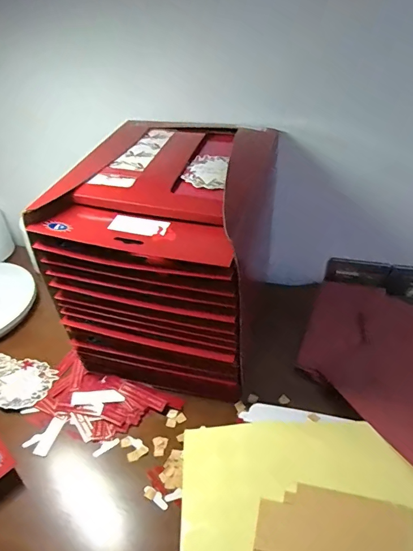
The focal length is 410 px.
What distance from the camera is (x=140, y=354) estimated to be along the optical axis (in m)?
0.45

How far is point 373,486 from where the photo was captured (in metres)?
0.37

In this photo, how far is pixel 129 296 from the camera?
1.320 ft

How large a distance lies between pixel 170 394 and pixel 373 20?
576mm

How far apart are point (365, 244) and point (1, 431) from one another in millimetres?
610

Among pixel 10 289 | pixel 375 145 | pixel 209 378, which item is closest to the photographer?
pixel 209 378

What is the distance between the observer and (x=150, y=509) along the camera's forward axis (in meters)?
0.39

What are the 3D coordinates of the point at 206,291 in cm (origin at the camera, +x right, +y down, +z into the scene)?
(0.0, 1.5, 37.9)

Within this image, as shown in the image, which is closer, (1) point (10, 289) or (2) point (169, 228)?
(2) point (169, 228)

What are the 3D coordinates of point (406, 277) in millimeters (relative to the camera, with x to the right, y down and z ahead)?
(295, 3, 608)

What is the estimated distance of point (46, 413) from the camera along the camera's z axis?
0.46 m

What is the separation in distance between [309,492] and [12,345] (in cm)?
40.5

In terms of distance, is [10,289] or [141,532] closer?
[141,532]

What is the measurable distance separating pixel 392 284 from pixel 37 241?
48.9 cm

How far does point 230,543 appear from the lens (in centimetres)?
33.5

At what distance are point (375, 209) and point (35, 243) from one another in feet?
1.83

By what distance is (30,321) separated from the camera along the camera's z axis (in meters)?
0.57

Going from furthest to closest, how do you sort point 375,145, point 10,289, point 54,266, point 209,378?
point 375,145, point 10,289, point 209,378, point 54,266

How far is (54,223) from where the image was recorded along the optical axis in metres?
0.38

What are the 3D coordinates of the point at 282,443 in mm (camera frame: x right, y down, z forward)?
(74, 162, 399)

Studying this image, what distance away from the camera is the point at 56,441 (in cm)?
44.2

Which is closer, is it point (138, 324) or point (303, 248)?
point (138, 324)

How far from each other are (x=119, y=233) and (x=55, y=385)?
8.93 inches
